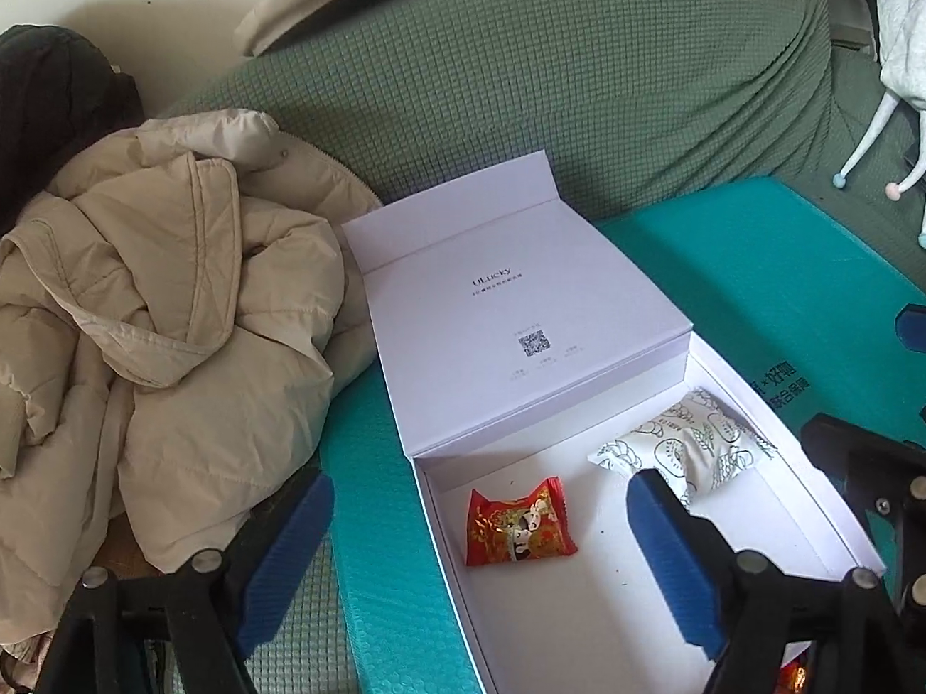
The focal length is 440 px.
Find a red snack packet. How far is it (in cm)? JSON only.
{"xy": [504, 530], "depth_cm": 25.2}
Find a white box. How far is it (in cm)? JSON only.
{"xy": [588, 671], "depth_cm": 20.2}
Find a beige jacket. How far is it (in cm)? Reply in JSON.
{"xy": [173, 328], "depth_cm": 30.1}
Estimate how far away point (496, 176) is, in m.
0.417
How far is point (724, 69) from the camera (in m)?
0.399
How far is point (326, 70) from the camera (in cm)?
34.6
